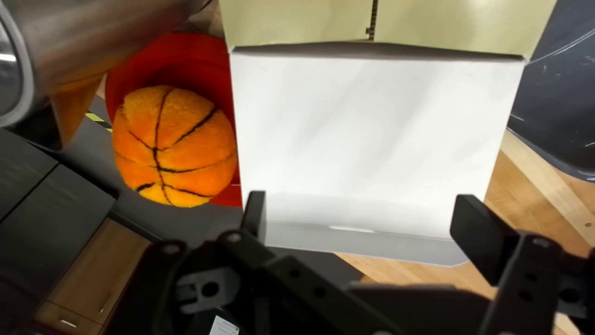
check: width of the white box < 30 centimetres? (Y/N)

Y

the depth at the red dish? I need it in centimetres. Roughly is fine.

37 centimetres

If you measured from the camera, would the white box or the orange toy basketball be closer?

the white box

